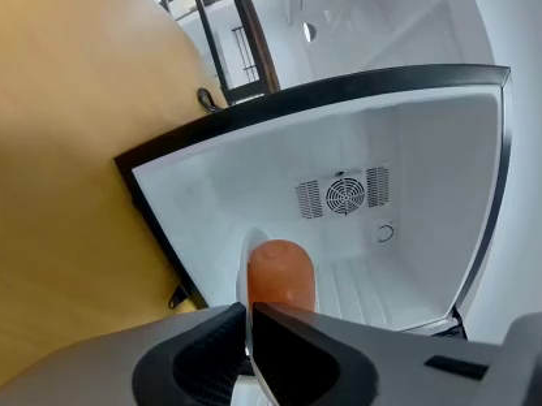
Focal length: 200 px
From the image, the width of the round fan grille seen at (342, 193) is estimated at 0.080 m.
